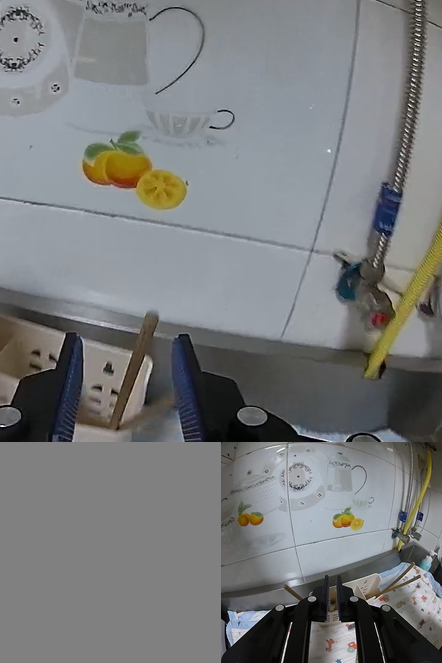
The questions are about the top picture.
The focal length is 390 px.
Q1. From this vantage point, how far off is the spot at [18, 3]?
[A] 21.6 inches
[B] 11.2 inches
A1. B

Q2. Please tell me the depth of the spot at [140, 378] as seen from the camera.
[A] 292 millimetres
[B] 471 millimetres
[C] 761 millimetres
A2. A

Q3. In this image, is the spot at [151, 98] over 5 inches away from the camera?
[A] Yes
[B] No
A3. A

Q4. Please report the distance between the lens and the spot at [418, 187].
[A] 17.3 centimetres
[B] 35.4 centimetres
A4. B

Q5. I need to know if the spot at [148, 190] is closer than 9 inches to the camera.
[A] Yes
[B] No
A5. B

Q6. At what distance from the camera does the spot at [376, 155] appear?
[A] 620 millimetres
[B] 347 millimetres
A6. B

